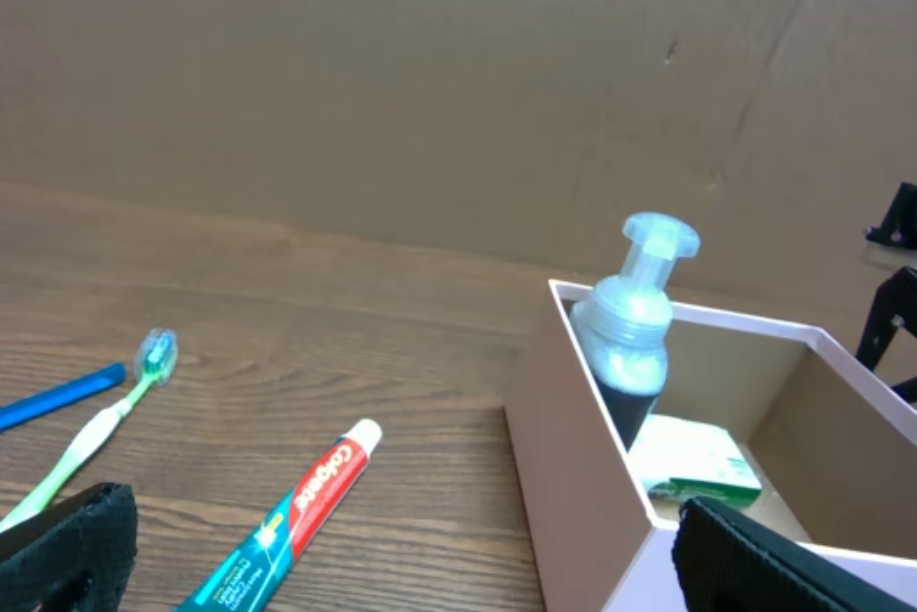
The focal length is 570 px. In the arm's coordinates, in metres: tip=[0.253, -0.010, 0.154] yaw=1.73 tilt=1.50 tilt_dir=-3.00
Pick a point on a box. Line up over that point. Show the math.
Box: at (858, 464)
Where the gripper would land: below the image
Error right in the image ≈ 0.283 m
Error up in the image ≈ 0.166 m
Image right, in the arm's axes = (cos(yaw), sin(yaw)) = (cos(1.73), sin(1.73)) = (-0.159, 0.987)
Image up, in the arm's axes = (-sin(yaw), cos(yaw)) = (-0.987, -0.159)
Move = error right * image right + error up * image up = 0.283 * (-0.159, 0.987) + 0.166 * (-0.987, -0.159) = (-0.209, 0.253) m
Goal = tip + move = (0.253, -0.010) + (-0.209, 0.253) = (0.044, 0.243) m
Length of the move = sqrt((-0.209)^2 + 0.253^2) = 0.328 m
Lined up before the move (within 0.02 m)? 0.328 >= 0.02, so no
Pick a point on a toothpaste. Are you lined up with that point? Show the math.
Toothpaste: at (229, 588)
Where the gripper would land: below the image
Error right in the image ≈ -0.044 m
Error up in the image ≈ 0.085 m
Image right, in the arm's axes = (cos(yaw), sin(yaw)) = (cos(1.73), sin(1.73)) = (-0.159, 0.987)
Image up, in the arm's axes = (-sin(yaw), cos(yaw)) = (-0.987, -0.159)
Move = error right * image right + error up * image up = -0.044 * (-0.159, 0.987) + 0.085 * (-0.987, -0.159) = (-0.077, -0.057) m
Goal = tip + move = (0.253, -0.010) + (-0.077, -0.057) = (0.176, -0.067) m
Length of the move = sqrt((-0.077)^2 + (-0.057)^2) = 0.096 m
Lined up (within 0.02 m)? 0.096 >= 0.02, so no
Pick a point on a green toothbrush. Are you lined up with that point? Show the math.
Green toothbrush: at (154, 361)
Where the gripper would land: below the image
Error right in the image ≈ -0.125 m
Error up in the image ≈ 0.222 m
Image right, in the arm's axes = (cos(yaw), sin(yaw)) = (cos(1.73), sin(1.73)) = (-0.159, 0.987)
Image up, in the arm's axes = (-sin(yaw), cos(yaw)) = (-0.987, -0.159)
Move = error right * image right + error up * image up = -0.125 * (-0.159, 0.987) + 0.222 * (-0.987, -0.159) = (-0.199, -0.159) m
Goal = tip + move = (0.253, -0.010) + (-0.199, -0.159) = (0.054, -0.169) m
Length of the move = sqrt((-0.199)^2 + (-0.159)^2) = 0.255 m
Lined up (within 0.02 m)? 0.255 >= 0.02, so no
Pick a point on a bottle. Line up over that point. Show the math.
Bottle: at (624, 315)
Where the gripper would land: below the image
Error right in the image ≈ 0.119 m
Error up in the image ≈ 0.175 m
Image right, in the arm's axes = (cos(yaw), sin(yaw)) = (cos(1.73), sin(1.73)) = (-0.159, 0.987)
Image up, in the arm's axes = (-sin(yaw), cos(yaw)) = (-0.987, -0.159)
Move = error right * image right + error up * image up = 0.119 * (-0.159, 0.987) + 0.175 * (-0.987, -0.159) = (-0.192, 0.090) m
Goal = tip + move = (0.253, -0.010) + (-0.192, 0.090) = (0.061, 0.080) m
Length of the move = sqrt((-0.192)^2 + 0.090^2) = 0.212 m
Lined up before the move (within 0.02 m)? 0.212 >= 0.02, so no
